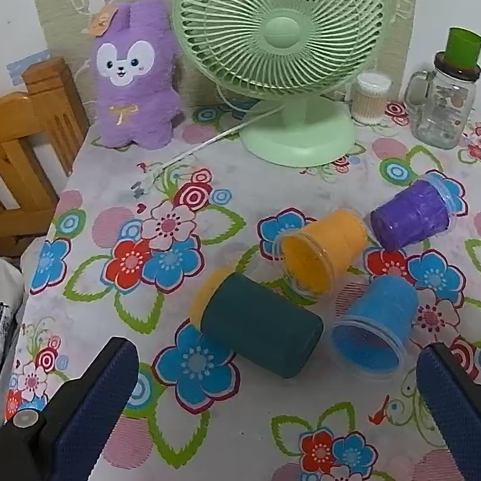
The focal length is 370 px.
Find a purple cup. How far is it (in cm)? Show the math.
Position in the image: (414, 216)
Endpoints: (395, 194), (421, 240)
Size in pixels = sqrt((421 - 395)^2 + (240 - 194)^2) = 53 px
Actual size: about 5.9 cm
Distance from the camera = focal length * actual size / size in pixels = 370 * 5.9 / 53 = 41.2 cm
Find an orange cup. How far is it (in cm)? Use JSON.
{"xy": [321, 248], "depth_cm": 33.9}
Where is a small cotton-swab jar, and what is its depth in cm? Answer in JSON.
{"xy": [371, 97], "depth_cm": 53.4}
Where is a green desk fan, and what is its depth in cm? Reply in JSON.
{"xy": [281, 40], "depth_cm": 32.2}
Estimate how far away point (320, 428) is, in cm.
30.4
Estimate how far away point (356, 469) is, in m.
0.28
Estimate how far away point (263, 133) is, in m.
0.53
